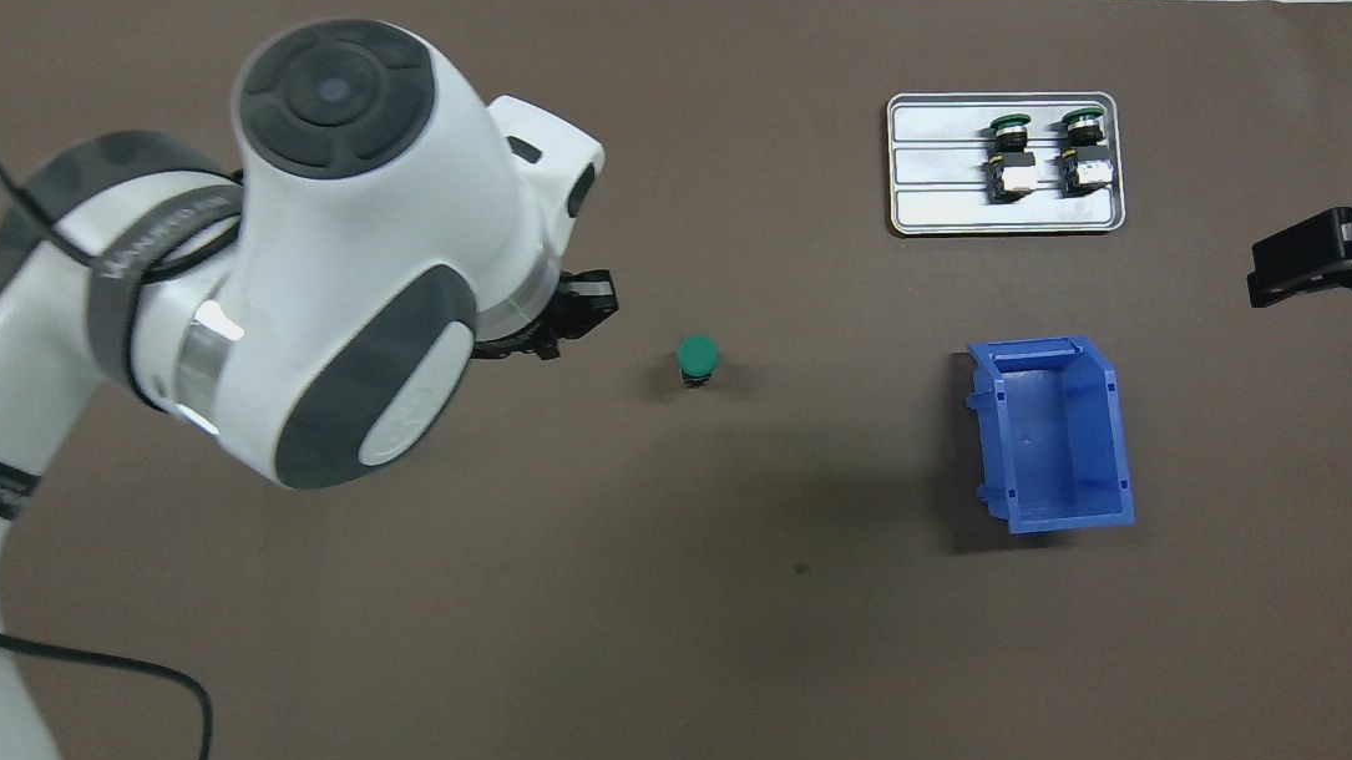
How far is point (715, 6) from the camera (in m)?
0.88
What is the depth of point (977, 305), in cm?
86.7
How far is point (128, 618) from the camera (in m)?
0.82
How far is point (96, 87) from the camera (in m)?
0.88
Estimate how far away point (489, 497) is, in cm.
84.1
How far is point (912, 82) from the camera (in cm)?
88.6
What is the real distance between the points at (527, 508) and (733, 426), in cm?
21.9
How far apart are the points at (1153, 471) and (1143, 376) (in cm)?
9.4
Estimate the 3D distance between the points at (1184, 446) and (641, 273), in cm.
56.8
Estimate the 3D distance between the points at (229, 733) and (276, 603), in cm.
12.7
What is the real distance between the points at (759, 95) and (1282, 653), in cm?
75.7
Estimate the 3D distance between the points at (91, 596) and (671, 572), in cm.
56.2
